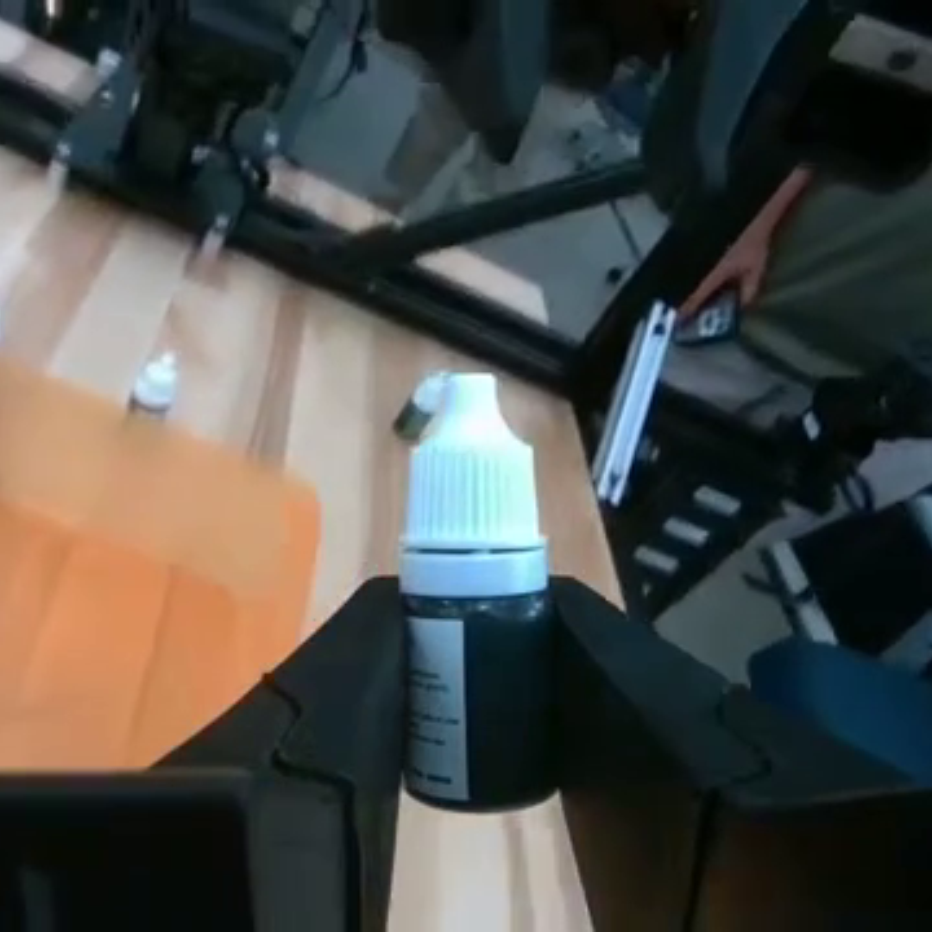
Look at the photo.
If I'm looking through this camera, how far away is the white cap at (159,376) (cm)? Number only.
40.2
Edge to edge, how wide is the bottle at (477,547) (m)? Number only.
0.017
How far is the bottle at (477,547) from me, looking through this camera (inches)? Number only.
3.7
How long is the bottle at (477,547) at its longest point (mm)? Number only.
50
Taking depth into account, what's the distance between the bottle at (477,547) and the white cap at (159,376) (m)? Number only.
0.338
